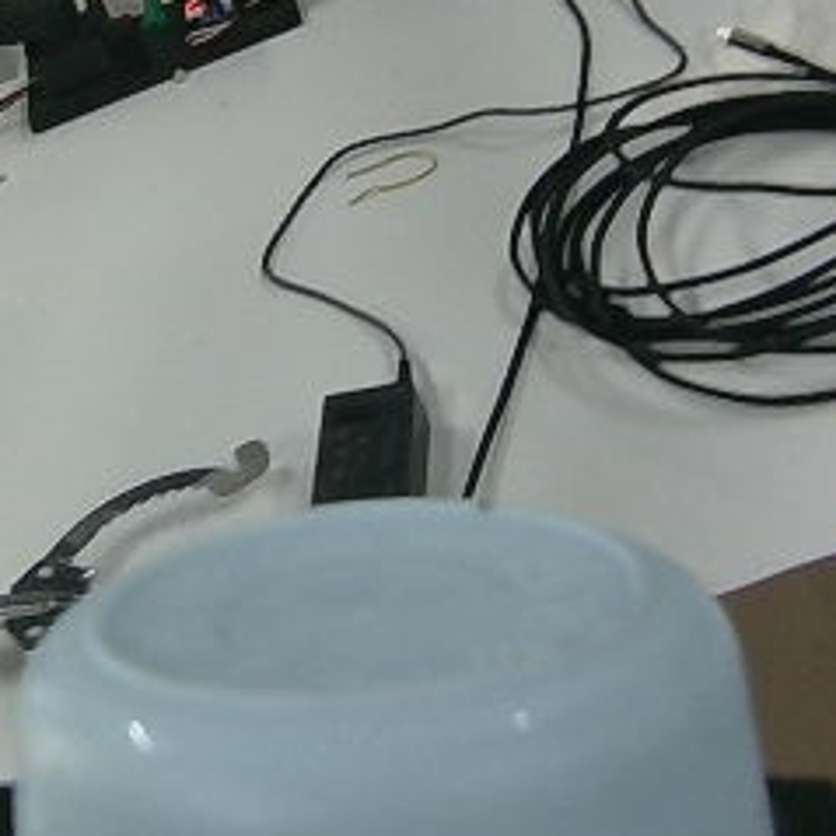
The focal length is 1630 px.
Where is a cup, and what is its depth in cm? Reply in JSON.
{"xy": [390, 802], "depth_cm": 10.3}
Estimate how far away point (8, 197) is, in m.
1.046
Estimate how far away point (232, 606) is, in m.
0.129
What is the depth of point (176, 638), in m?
0.123
